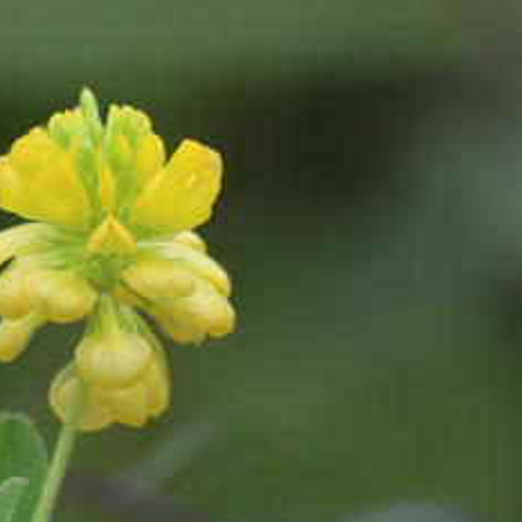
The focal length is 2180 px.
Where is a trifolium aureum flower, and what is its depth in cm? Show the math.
Pixel: (106, 253)
Opposite edges: (88, 91), (124, 424)
Size in pixels = sqrt((124 - 88)**2 + (424 - 91)**2) = 335 px
Actual size ~ 1.6 cm
Depth = focal length * actual size / size in pixels = 2180 * 1.6 / 335 = 10.4 cm
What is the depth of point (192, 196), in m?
0.104
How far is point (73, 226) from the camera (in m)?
0.109
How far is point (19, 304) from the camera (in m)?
0.104
